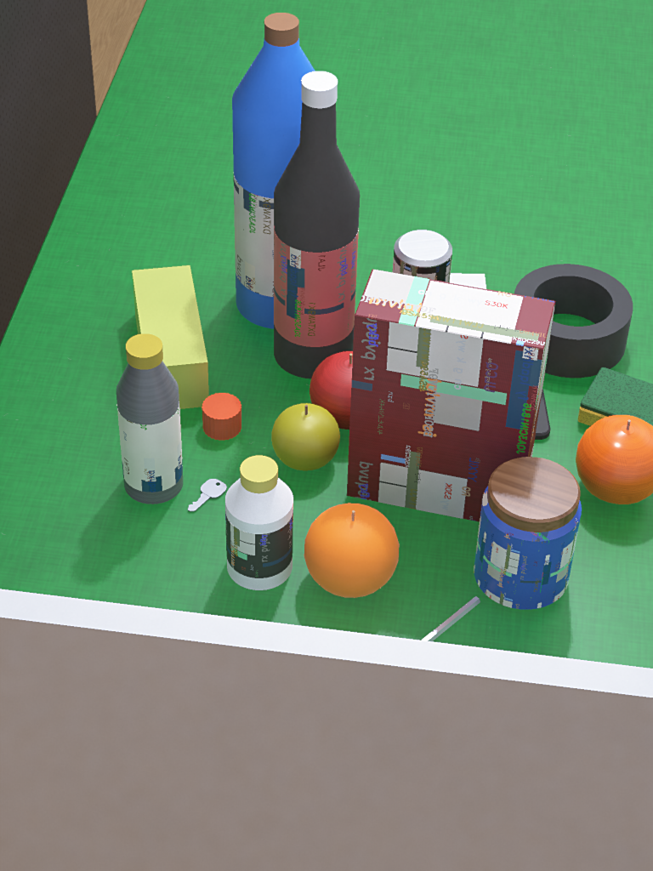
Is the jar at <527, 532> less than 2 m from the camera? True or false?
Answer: true
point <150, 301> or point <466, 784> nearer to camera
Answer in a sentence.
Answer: Point <466, 784> is closer.
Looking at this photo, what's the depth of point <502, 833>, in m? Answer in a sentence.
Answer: Point <502, 833> sits about 1.02 m away.
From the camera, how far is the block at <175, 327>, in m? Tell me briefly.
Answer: Looks like 1.56 m.
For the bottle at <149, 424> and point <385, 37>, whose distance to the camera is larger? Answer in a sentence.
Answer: Point <385, 37> is farther.
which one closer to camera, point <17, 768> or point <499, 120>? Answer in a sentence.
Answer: It's point <17, 768>.
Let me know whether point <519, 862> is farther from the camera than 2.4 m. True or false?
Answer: false
